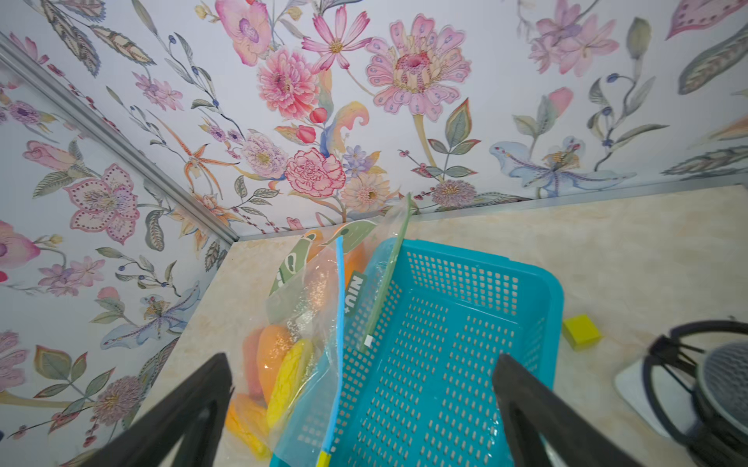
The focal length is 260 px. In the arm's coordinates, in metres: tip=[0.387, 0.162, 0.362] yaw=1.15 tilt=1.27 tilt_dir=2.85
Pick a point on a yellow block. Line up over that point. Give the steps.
Yellow block: at (581, 332)
Where the gripper would land: (476, 464)
Error right in the image ~ 0.164 m
Error up in the image ~ 0.113 m
Image right, in the arm's axes = (cos(yaw), sin(yaw)) = (cos(1.15), sin(1.15)) = (0.408, 0.913)
Image up, in the arm's axes = (-sin(yaw), cos(yaw)) = (-0.913, 0.408)
Move = error right * image right + error up * image up = 0.164 * (0.408, 0.913) + 0.113 * (-0.913, 0.408) = (-0.036, 0.196) m
Goal = tip + move = (0.387, 0.162) + (-0.036, 0.196) = (0.351, 0.358) m
Length of the move = sqrt((-0.036)**2 + 0.196**2) = 0.199 m
Lined up before the move (within 0.02 m)? 0.199 >= 0.02, so no
